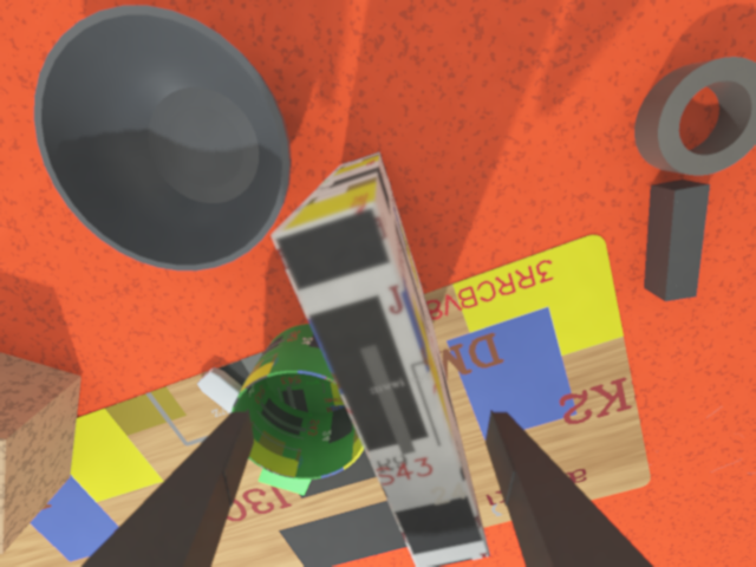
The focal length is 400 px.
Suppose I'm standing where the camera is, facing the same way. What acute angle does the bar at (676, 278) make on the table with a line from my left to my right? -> 79 deg
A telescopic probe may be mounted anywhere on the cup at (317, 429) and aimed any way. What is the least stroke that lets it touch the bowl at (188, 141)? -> 57 mm
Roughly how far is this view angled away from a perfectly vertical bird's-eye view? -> 22 deg
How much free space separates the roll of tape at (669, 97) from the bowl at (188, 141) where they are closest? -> 170 mm
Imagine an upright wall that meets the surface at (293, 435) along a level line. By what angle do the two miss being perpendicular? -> 87 deg
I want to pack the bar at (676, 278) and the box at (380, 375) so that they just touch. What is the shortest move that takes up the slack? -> 127 mm
